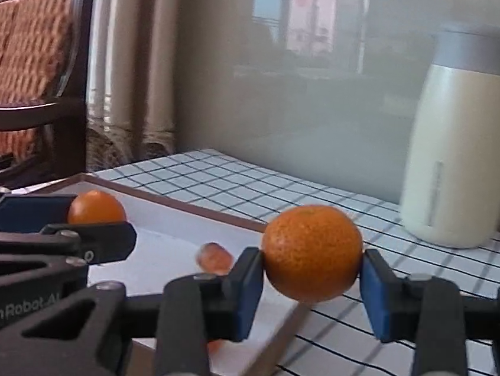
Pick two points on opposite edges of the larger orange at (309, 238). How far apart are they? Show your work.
Actual span: about 3.3 cm
Endpoints: (304, 205), (321, 301)
Span in pixels = sqrt((321 - 304)^2 + (301 - 205)^2) = 97 px
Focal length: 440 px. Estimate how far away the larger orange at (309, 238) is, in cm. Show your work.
Distance from the camera = focal length * actual span / span in pixels = 440 * 3.3 / 97 = 15.0 cm
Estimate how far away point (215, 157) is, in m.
0.817
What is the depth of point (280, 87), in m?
0.780
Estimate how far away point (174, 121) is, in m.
0.935
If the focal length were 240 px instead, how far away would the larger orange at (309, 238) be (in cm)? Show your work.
Distance from the camera = focal length * actual span / span in pixels = 240 * 3.3 / 97 = 8.2 cm
